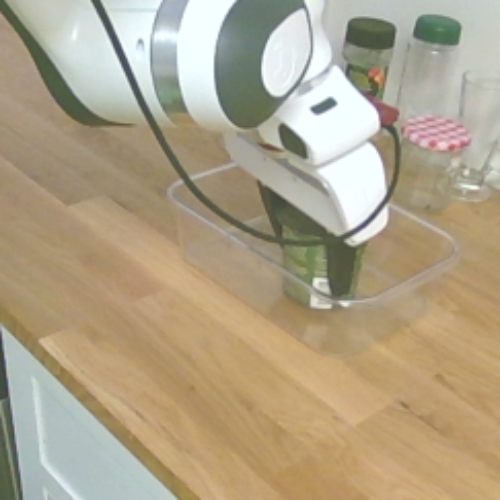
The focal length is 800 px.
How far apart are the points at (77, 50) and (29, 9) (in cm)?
4.2
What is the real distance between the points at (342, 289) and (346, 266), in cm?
2.8
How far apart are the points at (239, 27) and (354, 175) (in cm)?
15.9
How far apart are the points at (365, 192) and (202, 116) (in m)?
0.153
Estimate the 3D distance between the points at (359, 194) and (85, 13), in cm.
23.2
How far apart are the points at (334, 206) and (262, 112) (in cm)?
13.4
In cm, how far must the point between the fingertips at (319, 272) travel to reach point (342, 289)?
4.3
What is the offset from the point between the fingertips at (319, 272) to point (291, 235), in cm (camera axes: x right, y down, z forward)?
-2.8, -3.6, 0.3
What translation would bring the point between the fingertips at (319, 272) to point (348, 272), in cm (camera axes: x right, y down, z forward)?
2.3, 0.4, -4.7
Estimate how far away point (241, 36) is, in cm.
48.6
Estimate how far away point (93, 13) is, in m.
0.522
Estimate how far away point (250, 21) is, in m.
0.487
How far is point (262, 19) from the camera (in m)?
0.491
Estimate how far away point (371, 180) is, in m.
0.612
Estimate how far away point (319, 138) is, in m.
0.585
